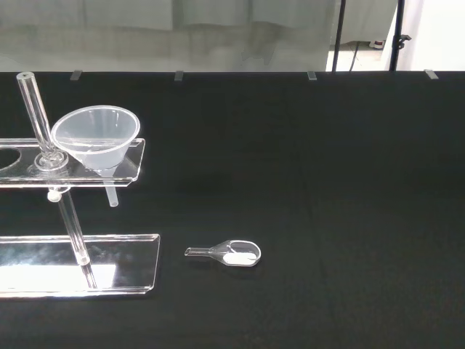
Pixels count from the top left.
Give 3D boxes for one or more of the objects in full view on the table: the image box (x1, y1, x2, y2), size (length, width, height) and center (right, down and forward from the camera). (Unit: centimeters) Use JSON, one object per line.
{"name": "clear glass flask", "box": [185, 240, 261, 267], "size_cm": [10.4, 2.9, 2.1], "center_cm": [-1.3, 11.1, 61.6]}

